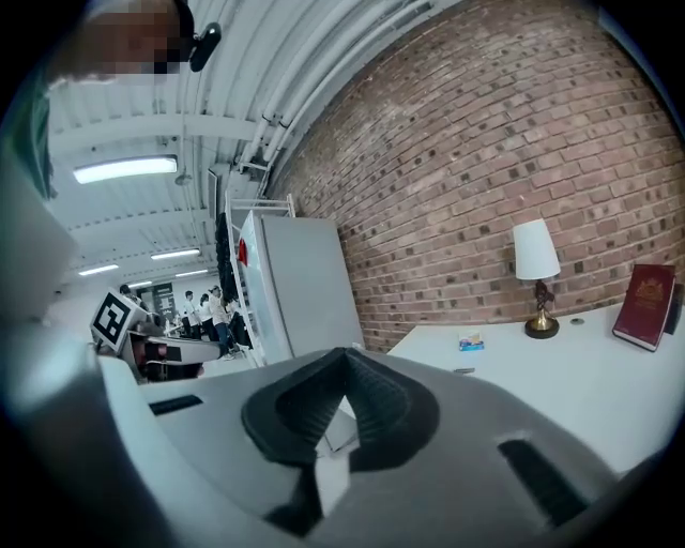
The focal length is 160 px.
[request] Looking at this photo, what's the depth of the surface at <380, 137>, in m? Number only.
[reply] 0.791
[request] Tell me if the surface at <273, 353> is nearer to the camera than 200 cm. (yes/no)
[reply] Yes.
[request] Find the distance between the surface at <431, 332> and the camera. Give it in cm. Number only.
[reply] 69.5
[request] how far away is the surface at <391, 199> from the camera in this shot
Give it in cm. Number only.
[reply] 83.1
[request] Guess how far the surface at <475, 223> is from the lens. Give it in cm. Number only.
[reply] 55.7
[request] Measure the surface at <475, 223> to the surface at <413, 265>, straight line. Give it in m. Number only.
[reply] 0.358
